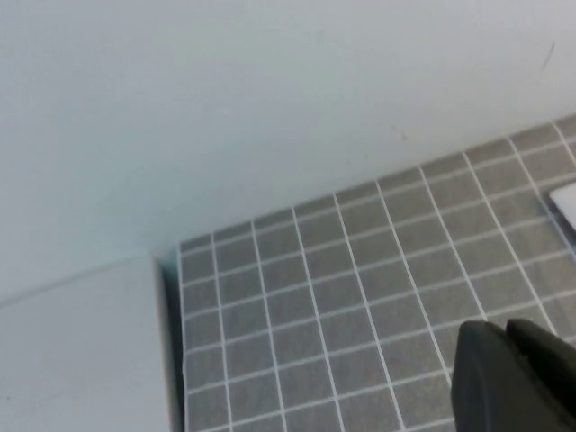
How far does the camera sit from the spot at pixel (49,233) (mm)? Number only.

587

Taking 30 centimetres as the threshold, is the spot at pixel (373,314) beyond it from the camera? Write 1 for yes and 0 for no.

1

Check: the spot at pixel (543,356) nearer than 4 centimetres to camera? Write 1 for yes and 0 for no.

0

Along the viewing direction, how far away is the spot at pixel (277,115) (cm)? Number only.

52.0

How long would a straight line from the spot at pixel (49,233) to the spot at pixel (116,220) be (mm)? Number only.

71

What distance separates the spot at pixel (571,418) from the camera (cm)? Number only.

7.6

